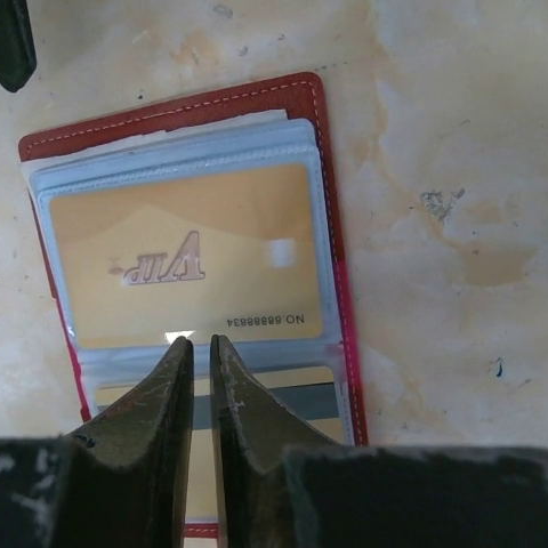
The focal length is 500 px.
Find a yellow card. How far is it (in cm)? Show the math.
Position in the image: (188, 250)
Endpoints: (65, 280), (314, 248)
Apparent span = √((314 - 65)² + (280 - 248)²) = 251 px
Physical span ≈ 8.5 cm
Distance = focal length × physical span / apparent span = 500 × 8.5 / 251 = 16.9 cm
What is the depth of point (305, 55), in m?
0.15
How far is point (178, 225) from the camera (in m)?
0.16
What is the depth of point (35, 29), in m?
0.16
